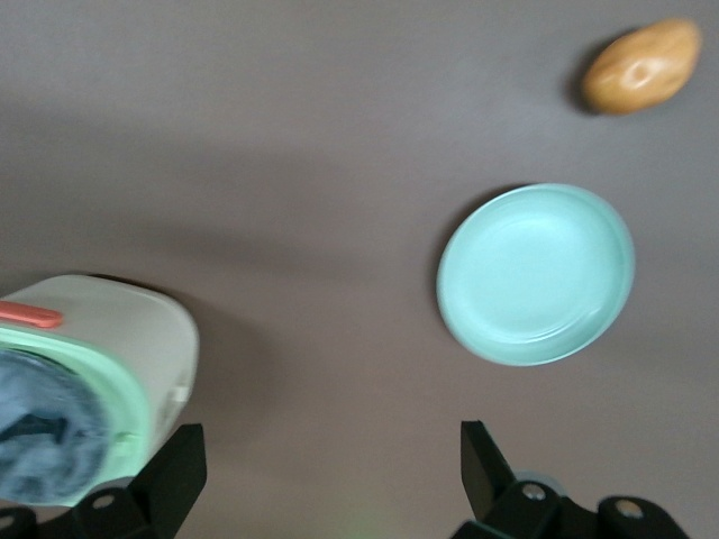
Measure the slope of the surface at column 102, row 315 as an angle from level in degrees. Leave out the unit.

85

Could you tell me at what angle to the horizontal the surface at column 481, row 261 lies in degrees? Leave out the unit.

5

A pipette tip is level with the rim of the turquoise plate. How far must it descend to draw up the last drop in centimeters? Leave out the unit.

1.5

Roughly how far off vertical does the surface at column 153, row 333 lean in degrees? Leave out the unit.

5

